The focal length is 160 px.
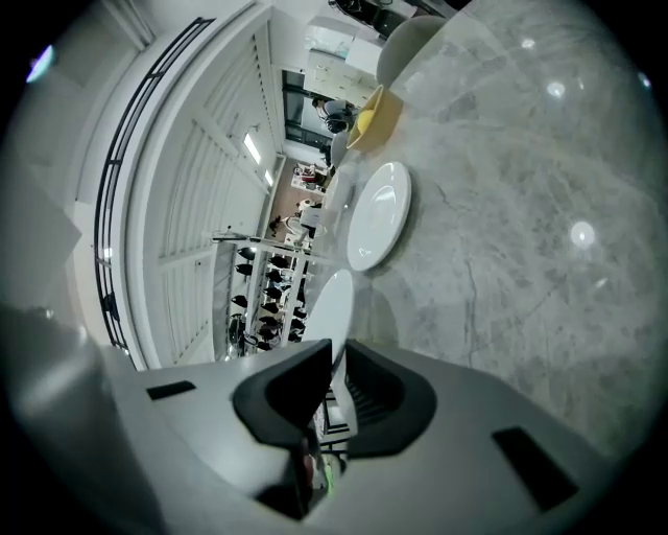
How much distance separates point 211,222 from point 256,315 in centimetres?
213.3

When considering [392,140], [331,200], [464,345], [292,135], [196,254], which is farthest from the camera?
[292,135]

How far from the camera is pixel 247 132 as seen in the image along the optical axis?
2.116 meters

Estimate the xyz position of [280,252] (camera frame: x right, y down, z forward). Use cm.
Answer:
(-54.3, -9.3, 136.8)

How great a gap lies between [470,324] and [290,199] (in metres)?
5.177

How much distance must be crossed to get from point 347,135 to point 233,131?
319.9cm

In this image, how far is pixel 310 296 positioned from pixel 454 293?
0.591 metres

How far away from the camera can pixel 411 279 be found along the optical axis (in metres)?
0.134

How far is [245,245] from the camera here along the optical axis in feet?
4.157

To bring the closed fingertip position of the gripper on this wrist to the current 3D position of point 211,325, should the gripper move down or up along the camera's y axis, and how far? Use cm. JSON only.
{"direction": "down", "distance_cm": 61.1}

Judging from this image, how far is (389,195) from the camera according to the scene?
0.182 metres

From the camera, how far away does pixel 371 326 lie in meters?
0.178

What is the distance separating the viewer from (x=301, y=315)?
6.891ft

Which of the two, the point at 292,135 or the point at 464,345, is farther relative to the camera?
the point at 292,135

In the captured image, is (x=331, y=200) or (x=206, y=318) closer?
(x=331, y=200)

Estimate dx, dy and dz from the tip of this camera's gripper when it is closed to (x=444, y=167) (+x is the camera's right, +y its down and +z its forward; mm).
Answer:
(101, -139, 7)

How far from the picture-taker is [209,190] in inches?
84.63

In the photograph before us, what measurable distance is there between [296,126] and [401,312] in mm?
5464

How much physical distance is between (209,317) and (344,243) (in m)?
1.781

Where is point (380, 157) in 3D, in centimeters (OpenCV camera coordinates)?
(7.3, -19.2, 25.1)

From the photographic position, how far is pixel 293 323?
2.180 metres

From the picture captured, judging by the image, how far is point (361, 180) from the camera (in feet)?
1.065

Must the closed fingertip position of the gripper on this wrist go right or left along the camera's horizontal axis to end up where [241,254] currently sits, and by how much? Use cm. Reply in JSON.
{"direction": "left", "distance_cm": 121.0}

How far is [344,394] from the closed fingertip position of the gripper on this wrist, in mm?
167

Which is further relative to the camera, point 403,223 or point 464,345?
point 403,223

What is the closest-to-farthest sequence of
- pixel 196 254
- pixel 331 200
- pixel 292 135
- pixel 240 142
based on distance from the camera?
pixel 331 200, pixel 196 254, pixel 240 142, pixel 292 135

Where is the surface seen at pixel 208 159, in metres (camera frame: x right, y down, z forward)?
(-2.122, -1.660, 1.806)
